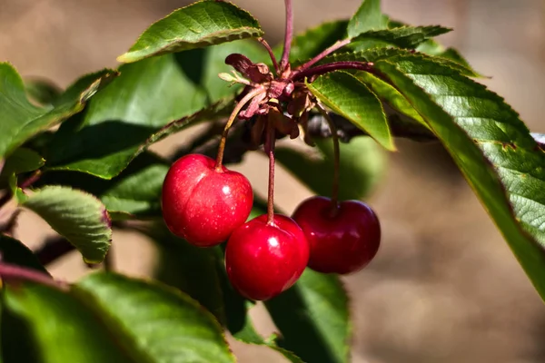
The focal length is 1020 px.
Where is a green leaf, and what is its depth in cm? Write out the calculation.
Pixel: (146, 110)
Endpoints: (48, 166), (253, 46)
Apparent span = sqrt((253 - 48)**2 + (166 - 46)**2) = 238 px
True span ~ 6.4 cm
Depth = focal length * true span / apparent span = 1020 * 6.4 / 238 = 27.4 cm
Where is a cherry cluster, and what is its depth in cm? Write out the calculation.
Pixel: (262, 236)
Endpoints: (163, 198), (370, 259)
Apparent span = sqrt((370 - 163)**2 + (259 - 198)**2) = 216 px
True span ~ 5.1 cm
Depth = focal length * true span / apparent span = 1020 * 5.1 / 216 = 24.1 cm
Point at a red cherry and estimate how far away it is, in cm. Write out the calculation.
Pixel: (204, 201)
Endpoints: (165, 177), (242, 223)
Apparent span = sqrt((242 - 165)**2 + (223 - 177)**2) = 90 px
True span ~ 2.1 cm
Depth = focal length * true span / apparent span = 1020 * 2.1 / 90 = 23.8 cm
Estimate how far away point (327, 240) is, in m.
0.26
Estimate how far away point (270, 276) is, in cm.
23.8
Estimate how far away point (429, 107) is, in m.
0.21
